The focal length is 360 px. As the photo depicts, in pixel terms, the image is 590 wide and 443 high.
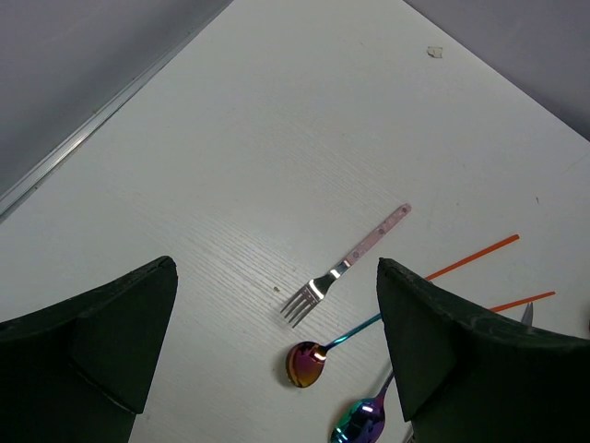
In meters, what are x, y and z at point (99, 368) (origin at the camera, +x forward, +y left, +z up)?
(0.090, 0.047, -0.036)

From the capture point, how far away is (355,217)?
431 mm

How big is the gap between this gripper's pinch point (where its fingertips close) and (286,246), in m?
0.249

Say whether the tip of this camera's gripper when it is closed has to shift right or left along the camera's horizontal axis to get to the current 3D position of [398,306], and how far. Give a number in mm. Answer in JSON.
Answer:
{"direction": "right", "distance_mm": 42}

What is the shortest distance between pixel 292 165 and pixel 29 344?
37.9 centimetres

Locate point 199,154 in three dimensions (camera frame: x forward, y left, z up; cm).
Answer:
(40.4, 9.9, 7.8)

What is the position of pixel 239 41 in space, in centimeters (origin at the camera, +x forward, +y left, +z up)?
(46.2, 6.3, 23.5)

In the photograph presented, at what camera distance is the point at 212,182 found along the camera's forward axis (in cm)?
39.9

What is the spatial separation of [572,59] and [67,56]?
0.655 metres

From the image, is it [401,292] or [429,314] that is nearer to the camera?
[429,314]

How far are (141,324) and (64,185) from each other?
1.014 feet

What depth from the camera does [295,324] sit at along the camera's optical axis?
37.3 cm

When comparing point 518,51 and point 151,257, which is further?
point 518,51

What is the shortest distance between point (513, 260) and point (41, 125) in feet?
1.893

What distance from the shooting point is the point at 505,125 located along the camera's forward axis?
54.6 centimetres

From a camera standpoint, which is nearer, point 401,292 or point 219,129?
point 401,292

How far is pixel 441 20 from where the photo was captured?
567 millimetres

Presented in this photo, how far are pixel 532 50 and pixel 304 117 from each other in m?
0.379

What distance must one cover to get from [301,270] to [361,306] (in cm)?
7.8

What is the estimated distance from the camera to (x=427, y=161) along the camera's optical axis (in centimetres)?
48.5

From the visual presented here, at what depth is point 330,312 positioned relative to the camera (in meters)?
0.390

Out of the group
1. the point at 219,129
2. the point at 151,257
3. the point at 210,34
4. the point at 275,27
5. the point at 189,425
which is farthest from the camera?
the point at 275,27

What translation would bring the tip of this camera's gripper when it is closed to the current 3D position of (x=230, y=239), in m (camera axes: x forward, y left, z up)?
(0.236, 0.056, 0.001)

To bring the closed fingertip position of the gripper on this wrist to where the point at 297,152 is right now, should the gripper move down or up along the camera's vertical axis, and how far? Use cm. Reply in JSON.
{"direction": "up", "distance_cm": 10.4}

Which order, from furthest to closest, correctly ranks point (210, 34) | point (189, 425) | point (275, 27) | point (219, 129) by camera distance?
point (275, 27) → point (210, 34) → point (219, 129) → point (189, 425)

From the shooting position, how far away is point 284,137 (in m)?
0.438

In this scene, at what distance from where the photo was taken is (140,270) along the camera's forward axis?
0.404ft
